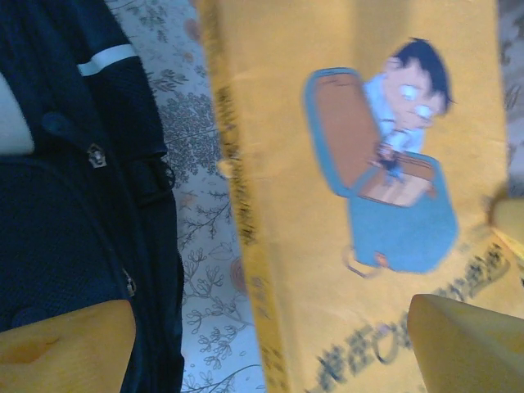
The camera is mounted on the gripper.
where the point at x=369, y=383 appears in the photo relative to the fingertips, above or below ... below
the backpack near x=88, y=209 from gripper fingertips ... 5.4 inches
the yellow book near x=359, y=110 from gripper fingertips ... 3.7 inches
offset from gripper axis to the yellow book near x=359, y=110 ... 1.5 inches to the right, 1.8 inches up
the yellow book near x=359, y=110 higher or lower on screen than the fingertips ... higher
